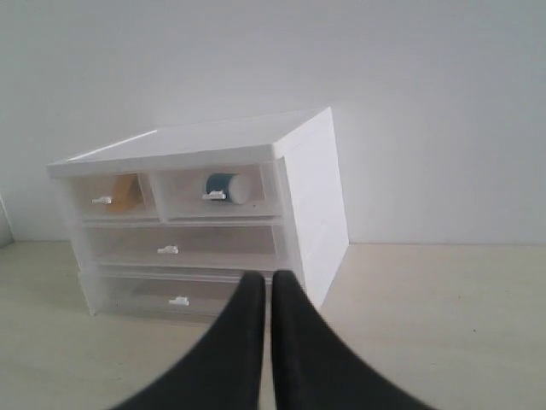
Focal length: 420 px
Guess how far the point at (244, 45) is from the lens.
703 millimeters

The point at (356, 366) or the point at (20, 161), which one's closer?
the point at (356, 366)

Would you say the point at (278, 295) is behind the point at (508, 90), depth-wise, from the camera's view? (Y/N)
N

